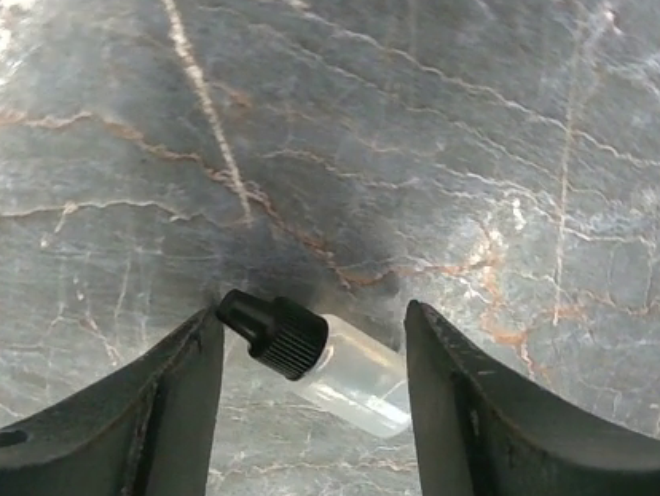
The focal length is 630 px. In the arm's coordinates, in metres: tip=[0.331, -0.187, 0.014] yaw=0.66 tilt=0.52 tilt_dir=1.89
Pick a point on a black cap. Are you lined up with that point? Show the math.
Black cap: pixel (289, 337)
Where the gripper would land: (312, 321)
Error right in the picture ≈ -0.007 m
Error up in the picture ≈ 0.002 m
Picture right, in the arm's axes = (cos(yaw), sin(yaw)) = (cos(0.66), sin(0.66)) = (0.790, 0.613)
Picture up, in the arm's axes = (-sin(yaw), cos(yaw)) = (-0.613, 0.790)
Move = error right * picture right + error up * picture up = -0.007 * (0.790, 0.613) + 0.002 * (-0.613, 0.790) = (-0.007, -0.003) m
Target = tip + move = (0.331, -0.187) + (-0.007, -0.003) = (0.324, -0.190) m
Distance to move = sqrt((-0.007)^2 + (-0.003)^2) = 0.008 m
Lined up (within 0.02 m)? 0.008 < 0.02, so yes
